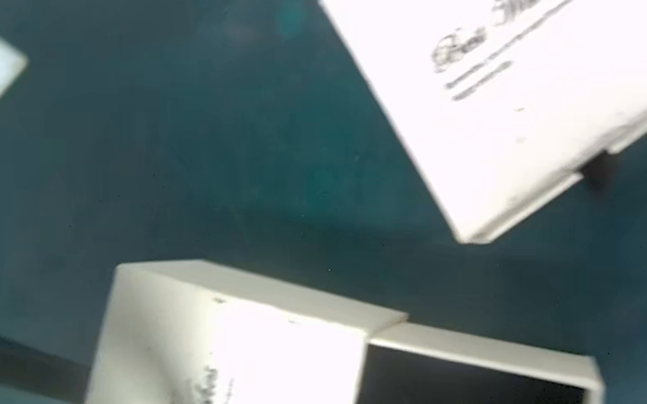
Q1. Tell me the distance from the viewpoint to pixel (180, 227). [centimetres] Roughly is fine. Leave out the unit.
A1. 22

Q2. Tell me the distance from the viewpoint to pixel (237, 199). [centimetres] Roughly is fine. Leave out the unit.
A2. 21

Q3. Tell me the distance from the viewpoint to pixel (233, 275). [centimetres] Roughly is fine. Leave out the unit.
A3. 19

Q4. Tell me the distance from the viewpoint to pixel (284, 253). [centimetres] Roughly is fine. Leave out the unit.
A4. 20

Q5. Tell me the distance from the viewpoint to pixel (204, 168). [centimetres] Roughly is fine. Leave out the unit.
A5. 21

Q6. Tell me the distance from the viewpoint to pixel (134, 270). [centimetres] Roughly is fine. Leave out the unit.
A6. 18

